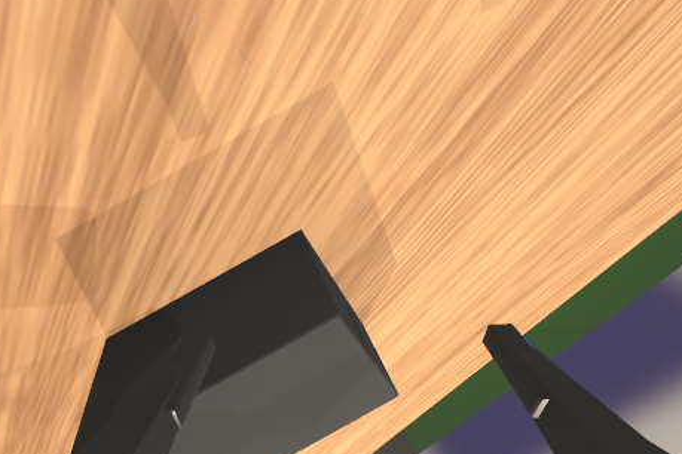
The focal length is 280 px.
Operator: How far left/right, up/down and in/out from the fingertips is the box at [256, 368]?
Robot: left 3.8 cm, down 1.6 cm, forward 0.0 cm
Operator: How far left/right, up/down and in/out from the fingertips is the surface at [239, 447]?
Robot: left 5.8 cm, down 8.8 cm, forward 0.7 cm
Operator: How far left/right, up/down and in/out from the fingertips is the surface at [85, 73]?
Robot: left 8.4 cm, up 8.5 cm, forward 3.2 cm
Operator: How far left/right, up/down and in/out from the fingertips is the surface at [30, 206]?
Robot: left 11.9 cm, up 4.3 cm, forward 2.8 cm
